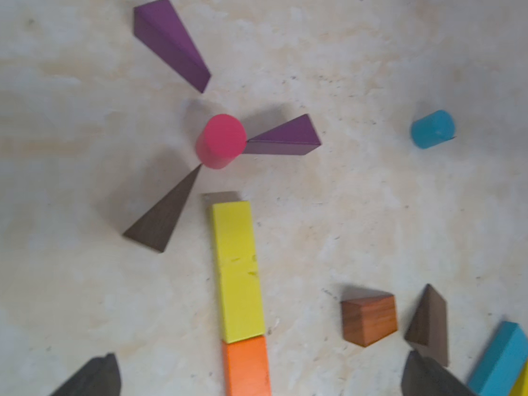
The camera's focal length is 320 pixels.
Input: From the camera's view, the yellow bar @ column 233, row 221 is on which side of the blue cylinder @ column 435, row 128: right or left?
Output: left
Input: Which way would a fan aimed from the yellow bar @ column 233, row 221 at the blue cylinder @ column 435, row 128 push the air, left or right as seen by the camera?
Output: right
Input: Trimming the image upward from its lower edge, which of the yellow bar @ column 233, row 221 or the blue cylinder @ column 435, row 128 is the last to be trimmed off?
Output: the blue cylinder
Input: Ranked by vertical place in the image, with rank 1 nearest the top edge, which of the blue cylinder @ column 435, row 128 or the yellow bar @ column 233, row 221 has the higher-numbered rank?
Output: the yellow bar
